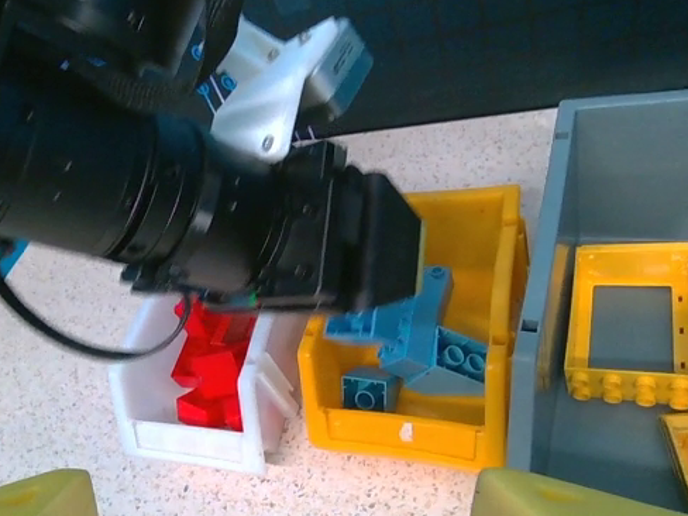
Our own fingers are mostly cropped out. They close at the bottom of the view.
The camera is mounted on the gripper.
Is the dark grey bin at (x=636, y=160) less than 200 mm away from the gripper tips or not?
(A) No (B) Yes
(A) No
